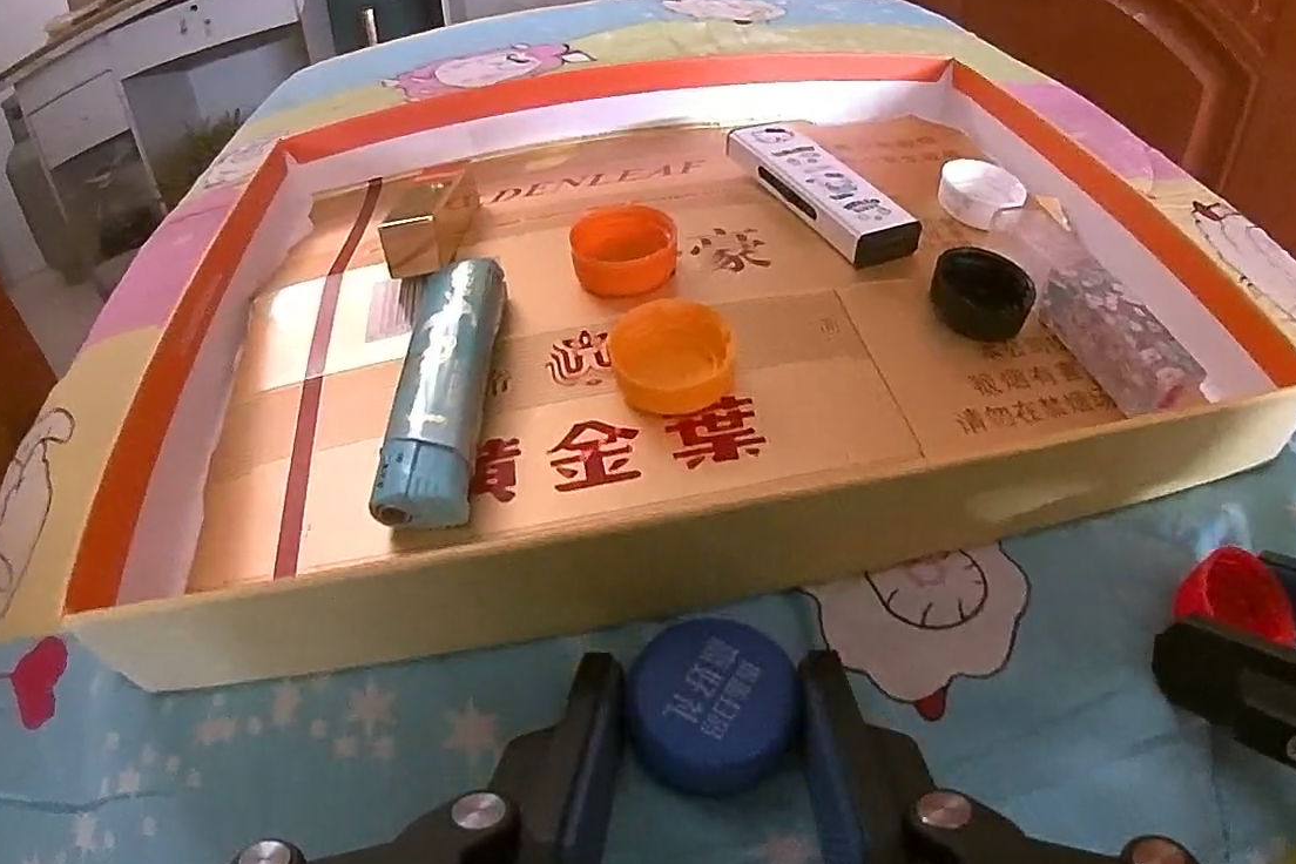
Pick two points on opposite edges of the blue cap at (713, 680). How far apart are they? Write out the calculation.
True span: about 3.1 cm
Endpoints: (713, 616), (713, 798)
Span in pixels = 798 - 616 = 182 px
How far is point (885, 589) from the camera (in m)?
0.140
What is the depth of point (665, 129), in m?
0.274
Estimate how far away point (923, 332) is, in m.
0.188
